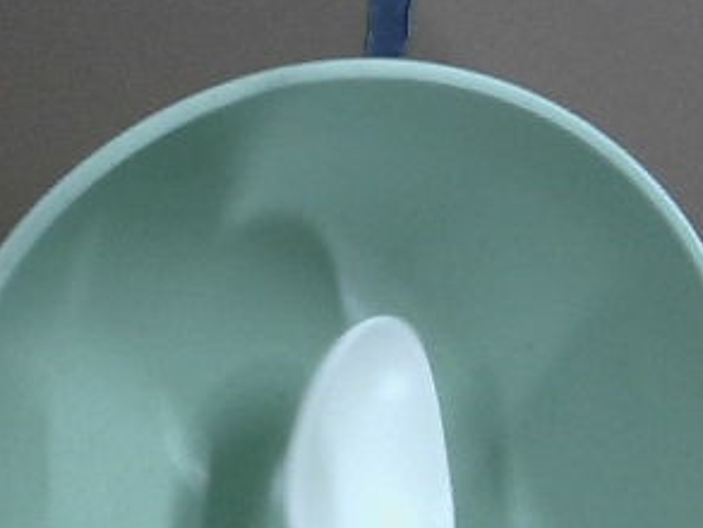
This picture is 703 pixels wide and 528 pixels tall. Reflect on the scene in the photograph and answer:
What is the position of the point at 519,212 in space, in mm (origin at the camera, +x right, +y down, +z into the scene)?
(29, -9, 197)

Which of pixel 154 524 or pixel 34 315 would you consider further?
pixel 154 524

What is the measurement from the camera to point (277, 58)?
21.6cm

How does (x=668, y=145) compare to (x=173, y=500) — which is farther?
(x=668, y=145)

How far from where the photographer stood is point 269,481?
21.8 cm

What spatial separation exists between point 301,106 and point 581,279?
0.203 feet

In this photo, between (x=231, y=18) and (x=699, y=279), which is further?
(x=231, y=18)

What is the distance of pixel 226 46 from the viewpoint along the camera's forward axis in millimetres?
213

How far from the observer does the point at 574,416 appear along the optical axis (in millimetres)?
212

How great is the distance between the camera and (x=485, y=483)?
0.735 ft

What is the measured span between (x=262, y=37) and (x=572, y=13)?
6.5 cm

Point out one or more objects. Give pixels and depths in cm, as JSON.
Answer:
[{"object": "bowl", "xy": [87, 325], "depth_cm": 19.3}, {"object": "spoon", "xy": [375, 490], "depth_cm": 18.8}]

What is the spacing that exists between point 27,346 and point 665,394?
109 millimetres

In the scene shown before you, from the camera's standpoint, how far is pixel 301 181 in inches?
7.77

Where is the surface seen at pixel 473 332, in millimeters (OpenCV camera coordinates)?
(24, 13, 218)

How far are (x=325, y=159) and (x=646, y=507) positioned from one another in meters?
0.085

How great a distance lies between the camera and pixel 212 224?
198 mm

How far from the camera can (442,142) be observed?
0.187 metres
